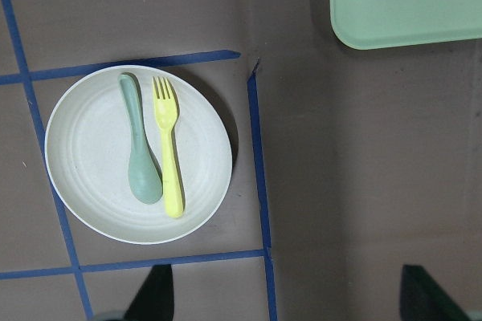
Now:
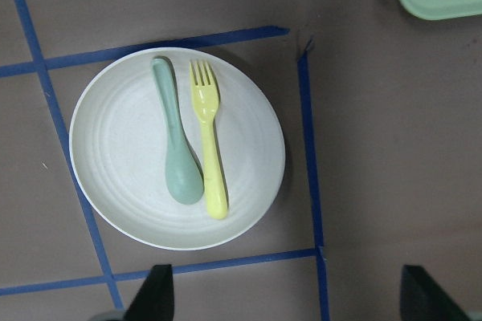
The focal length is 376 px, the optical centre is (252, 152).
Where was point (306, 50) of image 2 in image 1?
[254, 72]
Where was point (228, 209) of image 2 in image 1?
[184, 209]
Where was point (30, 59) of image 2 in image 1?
[17, 72]
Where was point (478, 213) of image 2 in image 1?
[410, 223]
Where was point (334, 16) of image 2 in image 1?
[277, 45]
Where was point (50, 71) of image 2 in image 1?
[33, 82]
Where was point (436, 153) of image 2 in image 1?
[370, 167]
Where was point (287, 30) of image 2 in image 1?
[239, 54]
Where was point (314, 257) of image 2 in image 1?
[262, 257]
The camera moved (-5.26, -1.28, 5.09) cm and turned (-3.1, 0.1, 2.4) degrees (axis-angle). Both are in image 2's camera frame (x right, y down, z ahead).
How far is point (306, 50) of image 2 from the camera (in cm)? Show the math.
Same point in image 1: (254, 72)
Lens distortion: small
Corrected for the turn = (254, 72) rotated by (3.1, -0.1, -2.4) degrees = (250, 50)
Parallax in x = 250 - 306 = -56 px
Pixels from centre = 250 - 252 = -2 px
Depth = (focal length * move right - pixels from centre * move ahead) / parallax = (376 * (-5.26) - (-2) * 5.09) / (-56) = (-1977.76 - (-10.18)) / (-56) = -1967.58 / (-56) = 35.1 cm
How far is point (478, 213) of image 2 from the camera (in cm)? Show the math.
Same point in image 1: (410, 223)
Lens distortion: small
Corrected for the turn = (410, 223) rotated by (3.1, -0.1, -2.4) degrees = (410, 196)
Parallax in x = 410 - 478 = -68 px
Pixels from centre = 410 - 252 = 158 px
Depth = (focal length * move right - pixels from centre * move ahead) / parallax = (376 * (-5.26) - 158 * 5.09) / (-68) = (-1977.76 - 804.22) / (-68) = -2781.98 / (-68) = 40.9 cm
